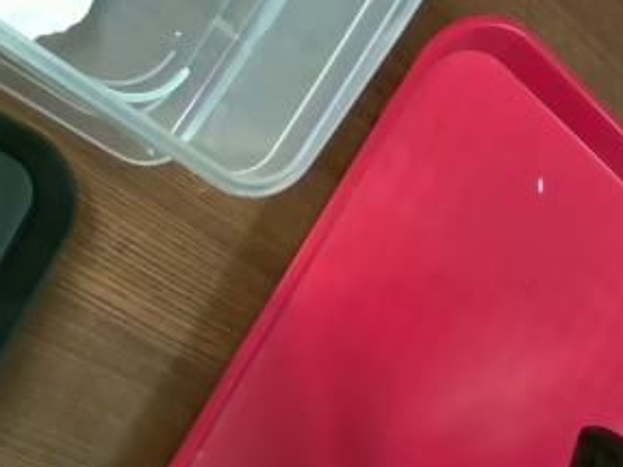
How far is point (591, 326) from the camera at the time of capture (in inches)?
15.93

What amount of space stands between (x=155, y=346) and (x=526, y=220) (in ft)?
0.657

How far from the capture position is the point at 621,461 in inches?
3.49

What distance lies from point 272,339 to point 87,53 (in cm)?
14.4

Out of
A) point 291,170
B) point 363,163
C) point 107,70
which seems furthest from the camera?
point 363,163

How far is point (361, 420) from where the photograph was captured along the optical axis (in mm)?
340

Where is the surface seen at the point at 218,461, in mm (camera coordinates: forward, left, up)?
(307, 41, -99)

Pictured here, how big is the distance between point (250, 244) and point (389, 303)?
7.7 cm

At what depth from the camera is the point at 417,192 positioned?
0.340 meters

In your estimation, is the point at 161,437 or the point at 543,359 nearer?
the point at 161,437

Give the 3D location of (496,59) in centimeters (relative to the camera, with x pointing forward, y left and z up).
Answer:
(35.1, -8.8, 8.5)

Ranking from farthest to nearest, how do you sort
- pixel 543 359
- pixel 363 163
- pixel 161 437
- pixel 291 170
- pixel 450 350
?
pixel 543 359, pixel 450 350, pixel 363 163, pixel 161 437, pixel 291 170

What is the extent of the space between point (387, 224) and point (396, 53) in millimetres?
79

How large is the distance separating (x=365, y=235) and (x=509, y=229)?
3.31 inches

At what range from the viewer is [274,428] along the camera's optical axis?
31.9 centimetres

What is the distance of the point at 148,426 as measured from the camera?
0.964ft

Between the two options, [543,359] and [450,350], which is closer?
[450,350]

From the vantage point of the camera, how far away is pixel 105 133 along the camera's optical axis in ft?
0.878

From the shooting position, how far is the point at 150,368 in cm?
29.1

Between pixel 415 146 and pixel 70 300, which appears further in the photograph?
pixel 415 146

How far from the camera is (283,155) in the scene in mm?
191

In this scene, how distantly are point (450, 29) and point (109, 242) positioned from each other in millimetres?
178

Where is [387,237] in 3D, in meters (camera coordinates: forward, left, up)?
(0.335, -0.034, -0.002)
